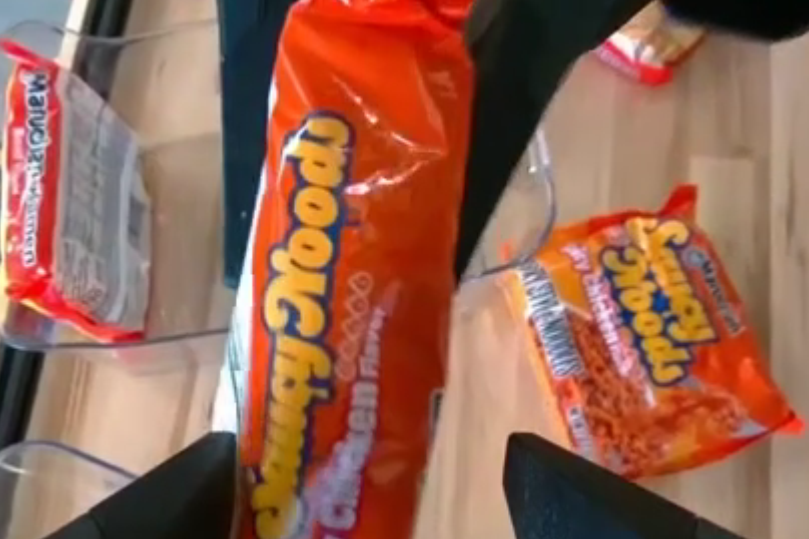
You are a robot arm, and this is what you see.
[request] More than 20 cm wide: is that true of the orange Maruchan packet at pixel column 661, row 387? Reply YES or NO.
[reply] NO.
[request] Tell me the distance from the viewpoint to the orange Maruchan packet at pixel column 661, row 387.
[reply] 312 mm.
